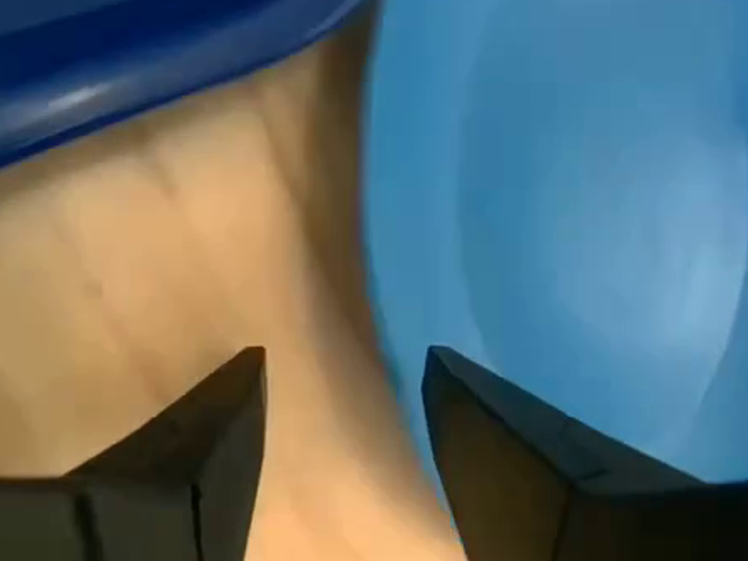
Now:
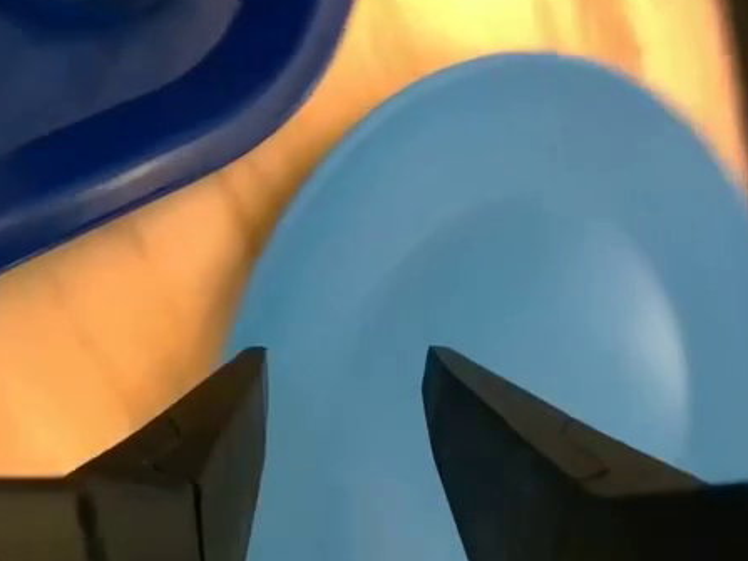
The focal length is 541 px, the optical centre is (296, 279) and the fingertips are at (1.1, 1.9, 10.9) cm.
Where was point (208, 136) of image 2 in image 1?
[227, 35]
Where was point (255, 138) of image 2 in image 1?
[288, 43]
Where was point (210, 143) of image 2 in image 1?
[230, 45]
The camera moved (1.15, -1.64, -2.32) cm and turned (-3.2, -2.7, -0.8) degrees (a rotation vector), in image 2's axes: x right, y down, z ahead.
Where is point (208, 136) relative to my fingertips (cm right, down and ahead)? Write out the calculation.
Same point in image 1: (227, 35)
Lens distortion: small
Corrected for the turn = (227, 35) rotated by (3.2, 2.7, 0.8) degrees = (255, -2)
Disparity in y = -2 - 136 = -138 px
Pixels from centre = -2 - 279 = -281 px
Depth = (focal length · move down - pixels from centre · move ahead) / disparity = (541 · (-1.64) - (-281) · (-2.32)) / (-138) = (-887.24 - 651.92) / (-138) = -1539.16 / (-138) = 11.2 cm
Right of the camera = (x - centre x) · depth / focal length = (208 - 296) · 11.2 / 541 = -1.8 cm
Down from the camera = (y - centre y) · depth / focal length = (136 - 279) · 11.2 / 541 = -3.0 cm
From the fingertips = (right, down, depth) - fingertips = (-1.8, -3.0, 11.2) - (1.1, 1.9, 10.9) = (-2.9, -4.9, 0.3) cm
Is that point where the fingertips would close? no
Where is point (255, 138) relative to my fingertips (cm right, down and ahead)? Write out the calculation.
Same point in image 1: (288, 43)
Lens distortion: small
Corrected for the turn = (288, 43) rotated by (3.2, 2.7, 0.8) degrees = (317, 6)
Disparity in y = 6 - 138 = -132 px
Pixels from centre = 6 - 279 = -273 px
Depth = (focal length · move down - pixels from centre · move ahead) / disparity = (541 · (-1.64) - (-273) · (-2.32)) / (-132) = (-887.24 - 633.36) / (-132) = -1520.6 / (-132) = 11.5 cm
Right of the camera = (x - centre x) · depth / focal length = (255 - 296) · 11.5 / 541 = -0.9 cm
Down from the camera = (y - centre y) · depth / focal length = (138 - 279) · 11.5 / 541 = -3.0 cm
From the fingertips = (right, down, depth) - fingertips = (-0.9, -3.0, 11.5) - (1.1, 1.9, 10.9) = (-2.0, -4.9, 0.6) cm
Is that point where the fingertips would close? no
